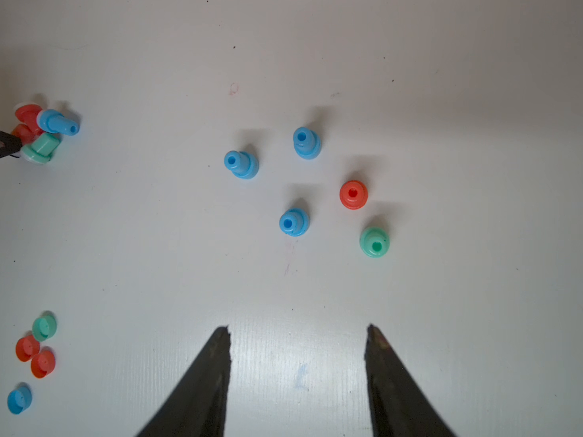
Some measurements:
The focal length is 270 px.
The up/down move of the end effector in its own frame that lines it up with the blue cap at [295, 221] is 4.1 cm down.
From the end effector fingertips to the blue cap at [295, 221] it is 15.0 cm.
